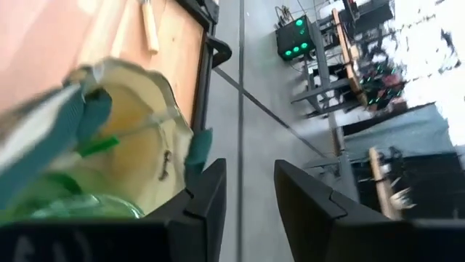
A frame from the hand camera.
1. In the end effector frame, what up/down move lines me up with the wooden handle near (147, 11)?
4.1 inches up.
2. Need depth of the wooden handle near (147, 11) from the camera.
15.4 inches.
